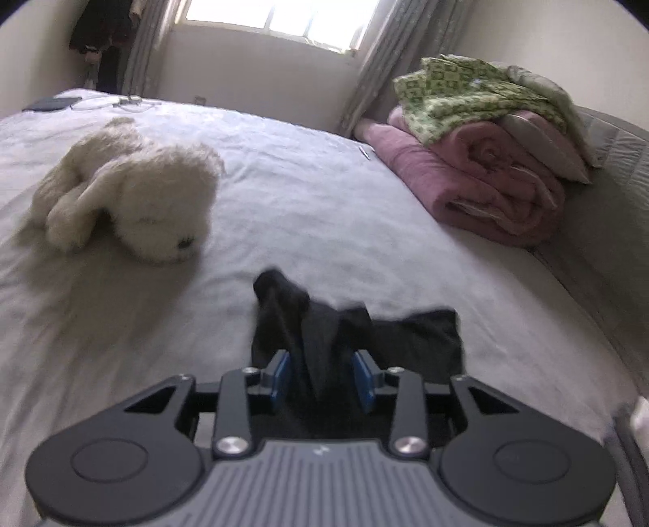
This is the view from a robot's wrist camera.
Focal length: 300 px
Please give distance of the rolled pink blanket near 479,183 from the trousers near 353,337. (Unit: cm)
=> 65.5
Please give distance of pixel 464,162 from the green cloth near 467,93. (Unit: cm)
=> 26.8
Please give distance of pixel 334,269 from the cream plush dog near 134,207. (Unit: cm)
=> 25.2
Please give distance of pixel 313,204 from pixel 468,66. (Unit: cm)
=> 78.4
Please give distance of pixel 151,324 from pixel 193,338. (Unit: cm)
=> 4.1
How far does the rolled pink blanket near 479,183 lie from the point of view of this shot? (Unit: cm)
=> 69.0
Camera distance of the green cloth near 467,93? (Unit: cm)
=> 70.0
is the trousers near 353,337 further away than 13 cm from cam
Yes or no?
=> Yes.
